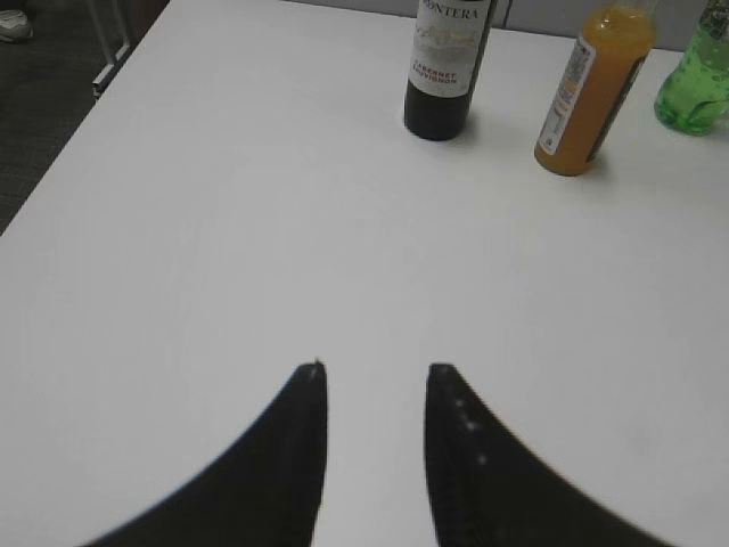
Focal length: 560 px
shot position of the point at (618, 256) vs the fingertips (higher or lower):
higher
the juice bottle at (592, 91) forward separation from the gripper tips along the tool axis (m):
0.369
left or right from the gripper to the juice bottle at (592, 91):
right
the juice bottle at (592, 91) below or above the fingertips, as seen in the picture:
above
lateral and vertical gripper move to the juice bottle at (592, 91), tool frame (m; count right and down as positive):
0.176, -0.039
